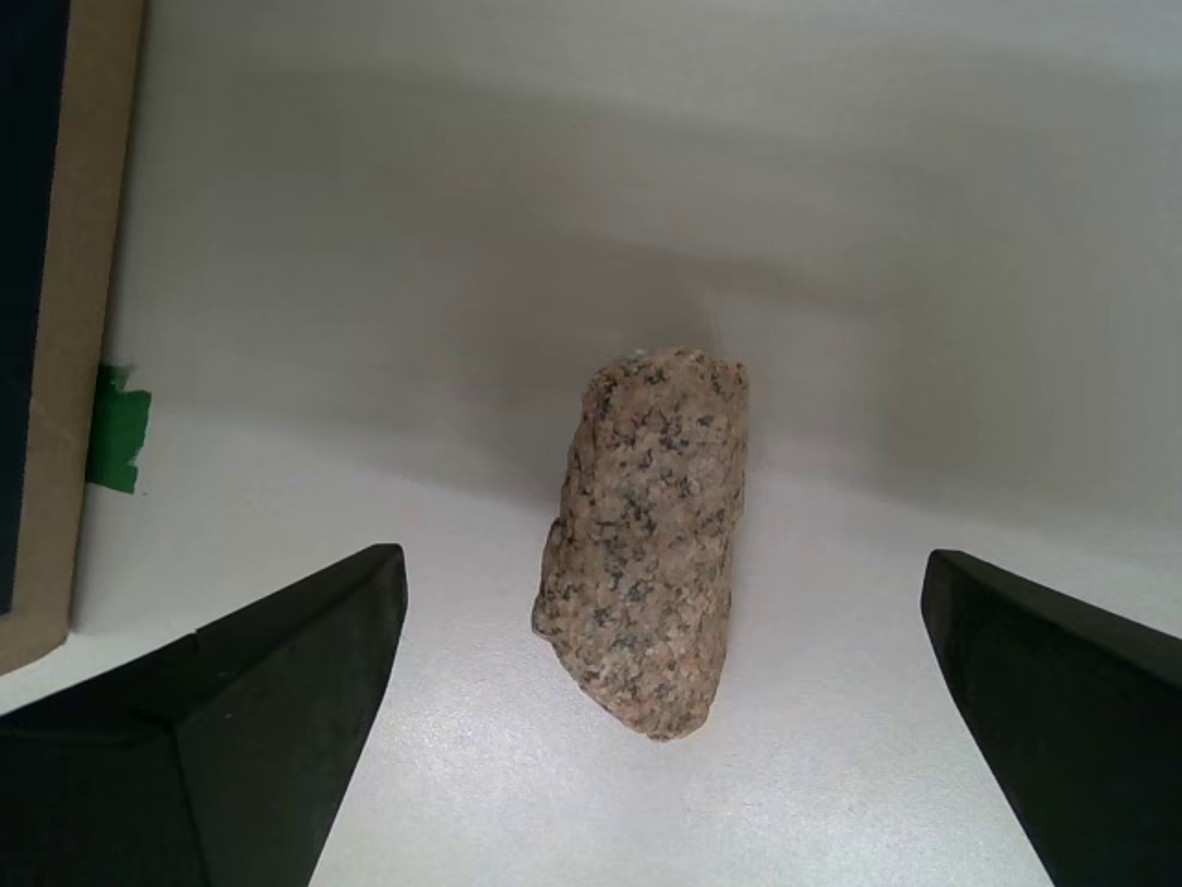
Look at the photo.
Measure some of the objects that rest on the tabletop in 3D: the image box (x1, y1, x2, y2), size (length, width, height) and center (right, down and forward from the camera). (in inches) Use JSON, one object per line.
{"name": "speckled brown stone", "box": [532, 349, 748, 741], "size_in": [2.5, 1.1, 1.6], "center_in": [0.4, 0.7, 4.8]}

